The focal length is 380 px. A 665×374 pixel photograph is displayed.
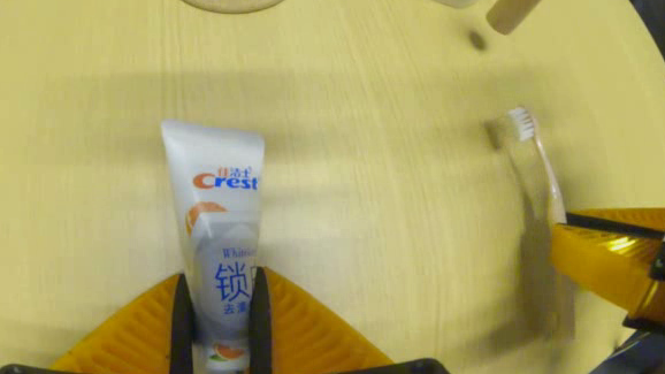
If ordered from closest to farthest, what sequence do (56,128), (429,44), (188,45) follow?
1. (56,128)
2. (188,45)
3. (429,44)

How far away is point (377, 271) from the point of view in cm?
18.6

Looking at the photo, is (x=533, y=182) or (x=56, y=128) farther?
(x=533, y=182)

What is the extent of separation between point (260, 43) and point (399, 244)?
0.148m

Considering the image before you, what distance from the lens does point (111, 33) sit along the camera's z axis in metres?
0.164

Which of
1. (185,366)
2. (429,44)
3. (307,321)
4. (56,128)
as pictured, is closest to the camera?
(185,366)

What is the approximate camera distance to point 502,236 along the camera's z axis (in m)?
0.217

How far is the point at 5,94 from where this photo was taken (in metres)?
0.137

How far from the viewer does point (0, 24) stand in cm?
13.9

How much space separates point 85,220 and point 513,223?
247mm

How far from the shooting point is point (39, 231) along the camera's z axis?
135mm

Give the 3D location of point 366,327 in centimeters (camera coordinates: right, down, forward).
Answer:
(2.2, 8.2, 17.8)

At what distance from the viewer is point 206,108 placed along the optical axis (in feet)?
0.571

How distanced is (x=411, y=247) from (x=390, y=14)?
17.2cm

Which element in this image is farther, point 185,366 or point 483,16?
point 483,16

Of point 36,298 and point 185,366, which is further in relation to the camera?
point 36,298

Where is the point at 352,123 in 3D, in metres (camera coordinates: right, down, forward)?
(0.012, -0.038, 0.199)

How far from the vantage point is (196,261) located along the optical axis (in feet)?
0.375

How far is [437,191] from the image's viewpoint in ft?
0.680

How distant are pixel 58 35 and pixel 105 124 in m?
0.080

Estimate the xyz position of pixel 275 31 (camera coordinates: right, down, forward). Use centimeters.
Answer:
(-3.0, -10.3, 19.7)

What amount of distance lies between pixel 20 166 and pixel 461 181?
0.809 feet
